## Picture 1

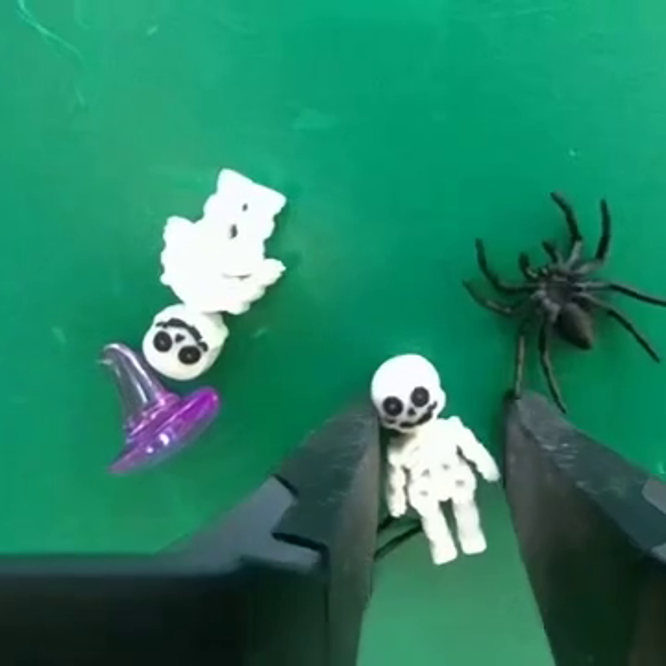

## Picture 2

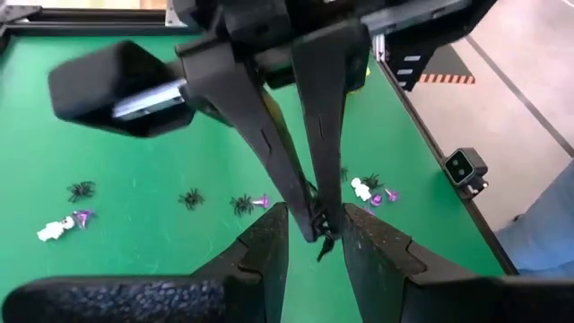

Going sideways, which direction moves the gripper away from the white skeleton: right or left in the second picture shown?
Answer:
Right.
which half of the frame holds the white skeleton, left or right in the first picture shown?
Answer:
Right.
